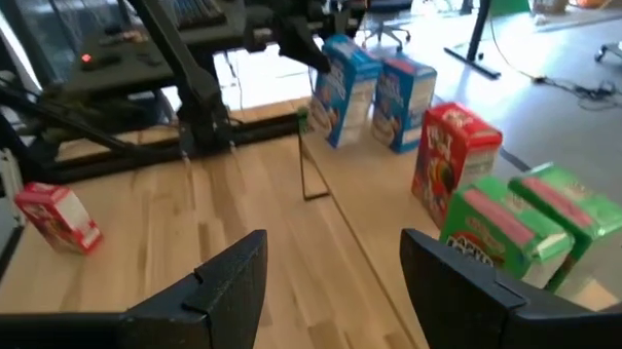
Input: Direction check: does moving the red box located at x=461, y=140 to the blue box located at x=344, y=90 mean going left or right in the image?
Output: left
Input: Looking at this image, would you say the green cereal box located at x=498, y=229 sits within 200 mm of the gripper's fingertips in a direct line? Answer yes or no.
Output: yes
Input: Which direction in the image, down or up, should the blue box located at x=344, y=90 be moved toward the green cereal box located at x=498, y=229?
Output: down
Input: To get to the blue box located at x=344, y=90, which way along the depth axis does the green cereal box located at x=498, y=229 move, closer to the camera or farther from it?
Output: farther
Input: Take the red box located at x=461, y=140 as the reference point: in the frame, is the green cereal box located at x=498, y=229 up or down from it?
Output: down
